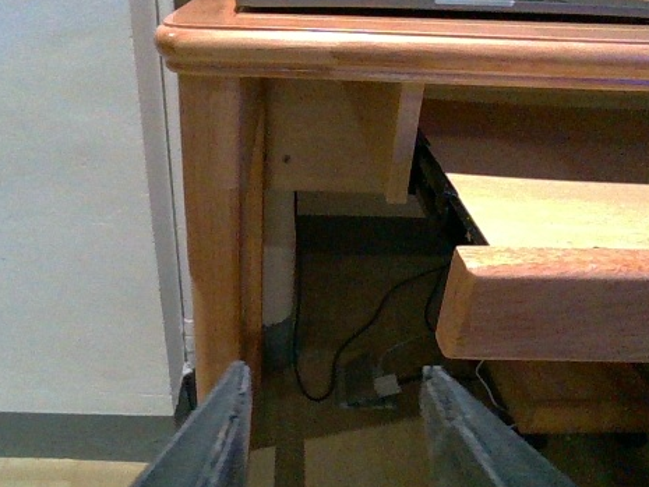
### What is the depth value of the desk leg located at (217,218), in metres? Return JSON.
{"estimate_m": 0.372}

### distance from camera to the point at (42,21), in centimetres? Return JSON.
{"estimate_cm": 57.2}

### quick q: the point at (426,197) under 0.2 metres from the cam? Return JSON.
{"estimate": false}

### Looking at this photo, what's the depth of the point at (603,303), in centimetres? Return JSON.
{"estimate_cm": 23.0}

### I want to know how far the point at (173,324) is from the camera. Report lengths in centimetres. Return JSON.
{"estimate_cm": 79.9}

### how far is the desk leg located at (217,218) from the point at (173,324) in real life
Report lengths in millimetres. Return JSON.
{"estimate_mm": 472}

